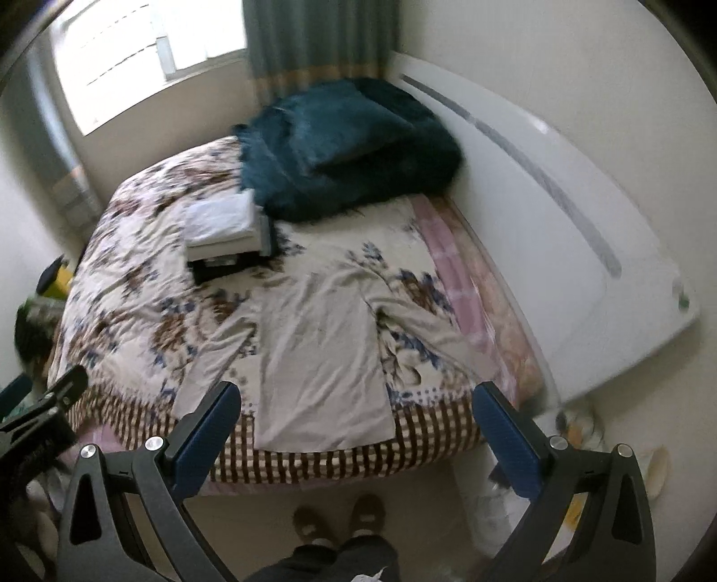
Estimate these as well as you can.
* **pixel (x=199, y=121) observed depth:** 125.0 cm
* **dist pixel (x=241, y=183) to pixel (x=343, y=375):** 75.2 cm
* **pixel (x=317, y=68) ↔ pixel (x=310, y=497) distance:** 208.9 cm
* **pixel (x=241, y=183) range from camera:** 83.0 cm
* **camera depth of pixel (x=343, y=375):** 47.4 cm
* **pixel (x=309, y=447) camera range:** 43.3 cm
